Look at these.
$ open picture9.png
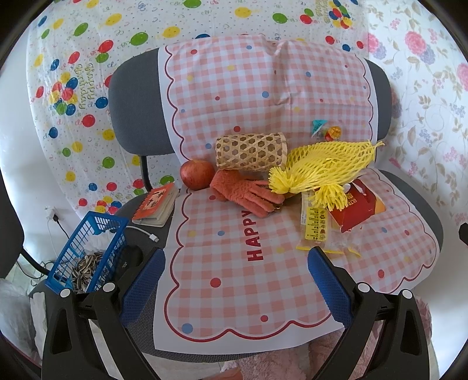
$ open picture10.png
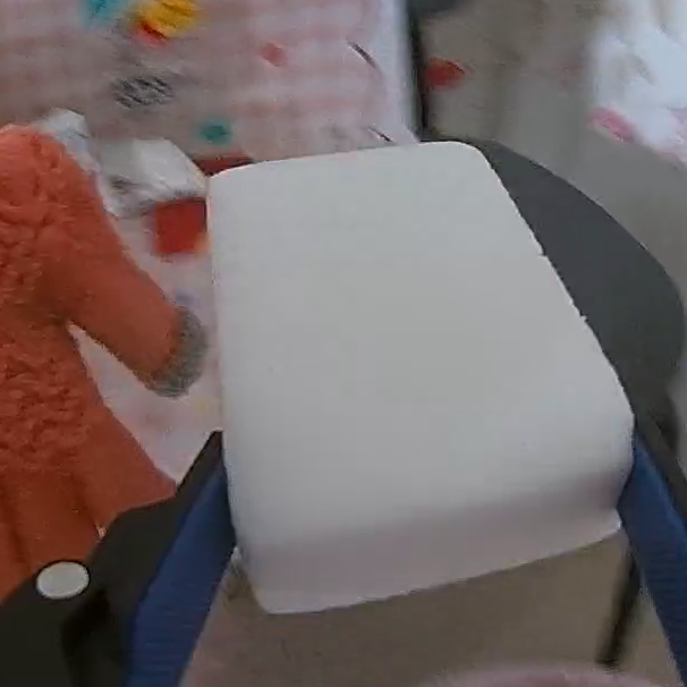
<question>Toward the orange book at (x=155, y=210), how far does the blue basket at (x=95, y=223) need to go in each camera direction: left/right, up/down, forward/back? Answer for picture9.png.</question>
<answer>Right: 4.5 inches, up: 1.0 inches, forward: 2.1 inches.</answer>
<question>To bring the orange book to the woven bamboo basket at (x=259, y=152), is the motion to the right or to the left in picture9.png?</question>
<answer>Right.</answer>
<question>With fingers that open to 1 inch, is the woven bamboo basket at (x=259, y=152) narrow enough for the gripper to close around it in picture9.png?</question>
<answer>No.</answer>
